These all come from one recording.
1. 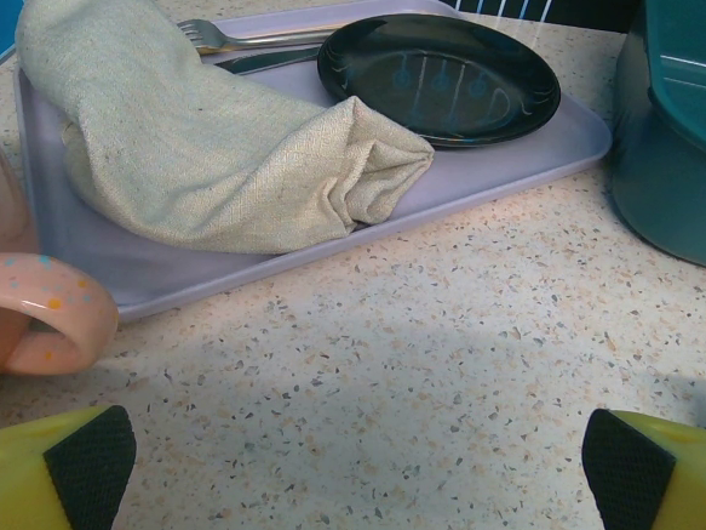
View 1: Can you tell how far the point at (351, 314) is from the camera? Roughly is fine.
Approx. 198 mm
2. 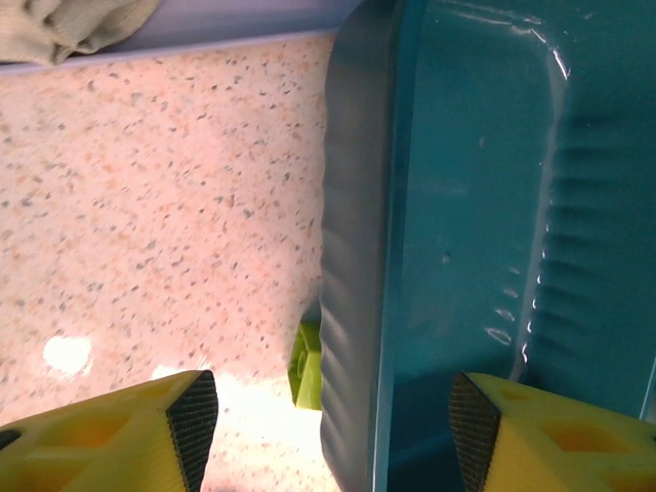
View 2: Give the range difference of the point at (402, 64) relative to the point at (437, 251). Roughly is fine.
Approx. -117 mm
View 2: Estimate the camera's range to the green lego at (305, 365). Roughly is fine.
Approx. 184 mm
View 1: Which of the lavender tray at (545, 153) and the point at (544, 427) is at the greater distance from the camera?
The lavender tray at (545, 153)
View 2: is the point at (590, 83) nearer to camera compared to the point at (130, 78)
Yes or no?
No
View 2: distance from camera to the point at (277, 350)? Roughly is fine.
Approx. 212 mm
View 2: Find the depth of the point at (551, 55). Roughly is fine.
Approx. 198 mm
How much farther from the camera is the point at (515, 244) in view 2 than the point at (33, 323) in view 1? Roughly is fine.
72 mm
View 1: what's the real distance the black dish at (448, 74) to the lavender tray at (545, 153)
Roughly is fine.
Approx. 85 mm
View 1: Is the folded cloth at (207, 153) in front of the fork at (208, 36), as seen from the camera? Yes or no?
Yes
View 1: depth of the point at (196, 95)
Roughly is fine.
Approx. 256 mm
